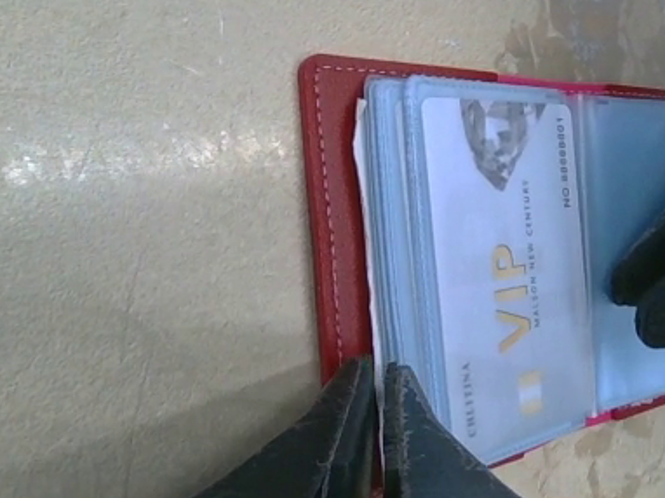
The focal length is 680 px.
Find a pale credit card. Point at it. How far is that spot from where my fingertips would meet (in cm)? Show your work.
Where the fingertips would meet: pixel (377, 377), depth ≈ 14.8 cm
Pale credit card: pixel (502, 173), depth ≈ 17.0 cm
Ahead = object depth − fingertip depth = 17.0 − 14.8 = 2.2 cm
Right of the fingertips ≈ 3.0 cm
Down from the fingertips ≈ -4.7 cm
Total distance = √(ahead² + right² + down²) = √(2.2² + 3.0² + (-4.7)²) = 6.0 cm
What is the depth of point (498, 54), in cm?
18.7
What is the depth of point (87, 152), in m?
0.12
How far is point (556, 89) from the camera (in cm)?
18.6
